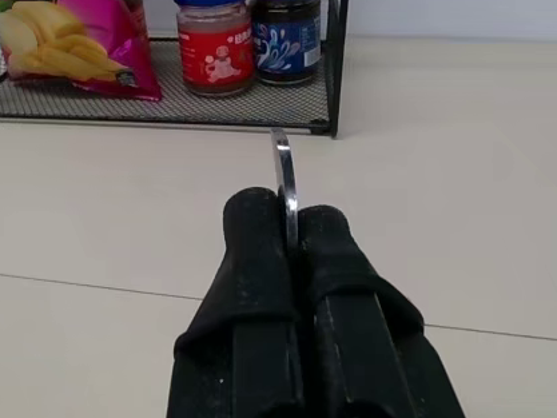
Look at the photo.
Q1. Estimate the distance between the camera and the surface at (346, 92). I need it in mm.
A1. Approx. 429mm

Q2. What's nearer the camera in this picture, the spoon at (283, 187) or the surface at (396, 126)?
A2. The spoon at (283, 187)

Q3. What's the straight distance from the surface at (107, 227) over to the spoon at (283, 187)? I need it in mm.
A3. Approx. 206mm

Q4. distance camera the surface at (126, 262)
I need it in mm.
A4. Approx. 254mm

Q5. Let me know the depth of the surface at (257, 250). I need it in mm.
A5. Approx. 81mm

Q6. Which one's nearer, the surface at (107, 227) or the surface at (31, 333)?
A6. The surface at (31, 333)

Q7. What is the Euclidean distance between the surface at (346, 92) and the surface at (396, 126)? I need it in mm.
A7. Approx. 65mm

